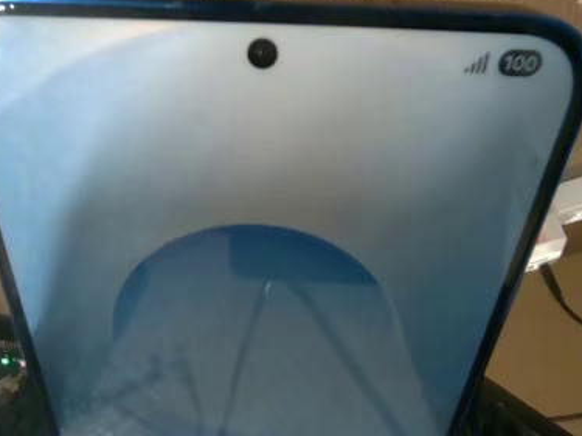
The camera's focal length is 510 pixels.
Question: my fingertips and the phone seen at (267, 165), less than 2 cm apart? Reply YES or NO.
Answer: NO

